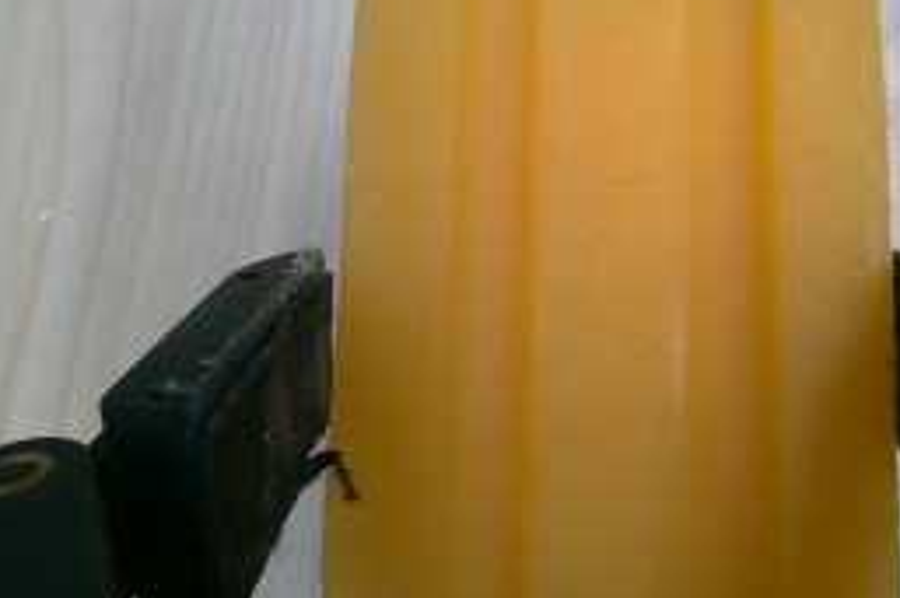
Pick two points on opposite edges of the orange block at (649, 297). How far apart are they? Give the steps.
Physical span ~ 6.0 cm
Edge pixels: (341, 297), (891, 297)
Apparent span = 891 - 341 = 550 px
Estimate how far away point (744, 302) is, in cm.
9.7
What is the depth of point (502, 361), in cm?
9.6
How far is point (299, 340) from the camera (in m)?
0.085
